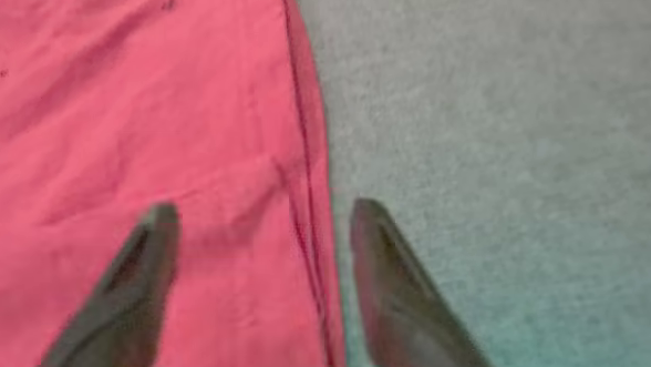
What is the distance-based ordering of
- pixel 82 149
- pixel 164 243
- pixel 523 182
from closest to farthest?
pixel 164 243
pixel 523 182
pixel 82 149

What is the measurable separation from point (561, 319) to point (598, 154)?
0.042 m

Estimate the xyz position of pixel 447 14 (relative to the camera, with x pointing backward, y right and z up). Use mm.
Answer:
(-174, 38, 53)

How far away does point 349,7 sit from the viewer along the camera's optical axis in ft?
0.610

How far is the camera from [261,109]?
0.513 feet

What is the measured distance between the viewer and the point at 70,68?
0.587 ft

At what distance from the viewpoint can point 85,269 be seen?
0.139 meters

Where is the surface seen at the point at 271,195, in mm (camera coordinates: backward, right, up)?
(-139, -14, -3)

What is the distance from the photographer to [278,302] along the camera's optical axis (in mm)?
128

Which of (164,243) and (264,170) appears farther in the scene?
(264,170)

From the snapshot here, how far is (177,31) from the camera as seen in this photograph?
0.600 ft

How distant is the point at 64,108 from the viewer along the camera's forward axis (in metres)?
0.177

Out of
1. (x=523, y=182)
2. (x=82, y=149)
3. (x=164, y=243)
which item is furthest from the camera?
(x=82, y=149)

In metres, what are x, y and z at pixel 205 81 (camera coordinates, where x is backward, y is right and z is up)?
(-0.167, -0.037, 0.032)

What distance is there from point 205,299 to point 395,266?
56mm

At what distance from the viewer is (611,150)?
5.55 inches

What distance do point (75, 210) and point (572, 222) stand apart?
0.128 meters

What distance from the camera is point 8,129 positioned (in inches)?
6.94

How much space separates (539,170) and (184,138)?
0.311 feet

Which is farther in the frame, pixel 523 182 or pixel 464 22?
pixel 464 22

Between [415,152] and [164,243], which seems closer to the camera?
[164,243]

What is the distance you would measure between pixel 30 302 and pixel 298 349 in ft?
0.236

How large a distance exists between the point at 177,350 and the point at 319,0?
0.413ft
